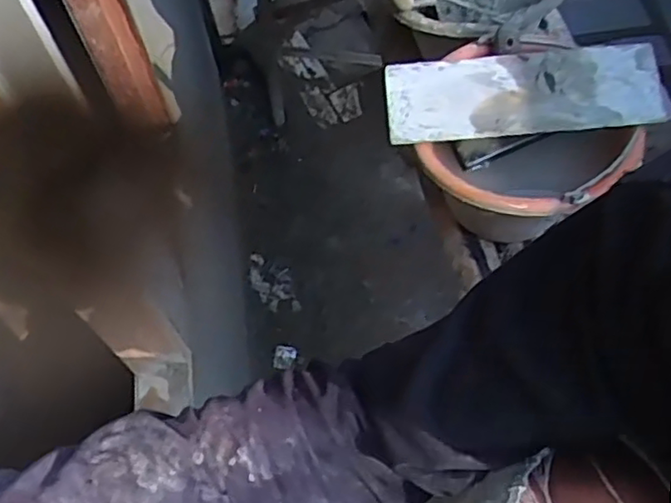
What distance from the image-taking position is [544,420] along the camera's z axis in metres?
0.316

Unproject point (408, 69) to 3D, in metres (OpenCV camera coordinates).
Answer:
(0.083, -0.207, 0.751)

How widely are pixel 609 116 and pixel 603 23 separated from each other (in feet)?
7.087

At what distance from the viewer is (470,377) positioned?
0.318 metres

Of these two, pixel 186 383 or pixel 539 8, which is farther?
pixel 186 383

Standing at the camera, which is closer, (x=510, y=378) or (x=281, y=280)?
(x=510, y=378)

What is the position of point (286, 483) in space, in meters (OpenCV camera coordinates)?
(-0.025, 0.118, 0.335)

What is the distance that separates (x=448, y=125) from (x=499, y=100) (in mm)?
65

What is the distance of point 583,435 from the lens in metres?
0.312

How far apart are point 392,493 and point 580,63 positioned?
0.547 meters

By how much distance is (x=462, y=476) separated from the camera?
0.332 m

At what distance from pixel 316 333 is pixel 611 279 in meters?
2.325

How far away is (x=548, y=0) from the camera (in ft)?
2.668

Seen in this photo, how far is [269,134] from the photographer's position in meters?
2.906

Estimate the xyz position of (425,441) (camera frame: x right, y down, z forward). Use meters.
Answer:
(0.044, 0.093, 0.323)

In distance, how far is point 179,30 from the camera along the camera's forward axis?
2.767 metres

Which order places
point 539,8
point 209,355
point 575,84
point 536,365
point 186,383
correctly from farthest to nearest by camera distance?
point 209,355 → point 186,383 → point 539,8 → point 575,84 → point 536,365

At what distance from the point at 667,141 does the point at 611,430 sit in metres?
0.502

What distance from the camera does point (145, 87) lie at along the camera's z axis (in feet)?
5.096

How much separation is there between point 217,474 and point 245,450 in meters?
0.018

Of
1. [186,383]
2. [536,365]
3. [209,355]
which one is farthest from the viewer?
[209,355]

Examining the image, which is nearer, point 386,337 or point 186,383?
point 186,383

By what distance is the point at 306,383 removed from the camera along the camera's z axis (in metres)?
0.363
